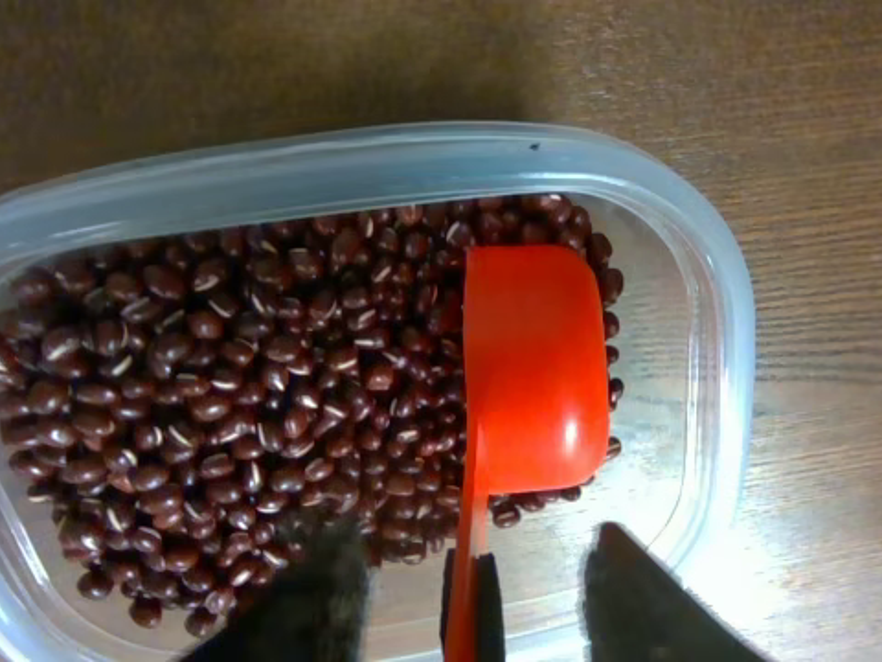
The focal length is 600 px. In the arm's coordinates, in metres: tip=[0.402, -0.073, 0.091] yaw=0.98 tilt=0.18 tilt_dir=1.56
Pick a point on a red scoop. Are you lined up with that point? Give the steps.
Red scoop: at (533, 376)
Spot straight below the gripper: (437, 339)
Error right in the picture ~ 0.014 m
Error up in the picture ~ 0.018 m (measured parallel to the ground, though from here the point appears below the landing spot)
Picture right, in the arm's axes = (cos(yaw), sin(yaw)) = (cos(0.98), sin(0.98)) = (0.557, 0.830)
Picture up, in the arm's axes = (-sin(yaw), cos(yaw)) = (-0.830, 0.557)
Move = error right * picture right + error up * picture up = 0.014 * (0.557, 0.830) + 0.018 * (-0.830, 0.557) = (-0.007, 0.022) m
Goal = tip + move = (0.402, -0.073) + (-0.007, 0.022) = (0.395, -0.051) m
Distance to move = sqrt((-0.007)**2 + 0.022**2) = 0.023 m
Lined up (within 0.02 m)? 0.023 >= 0.02, so no
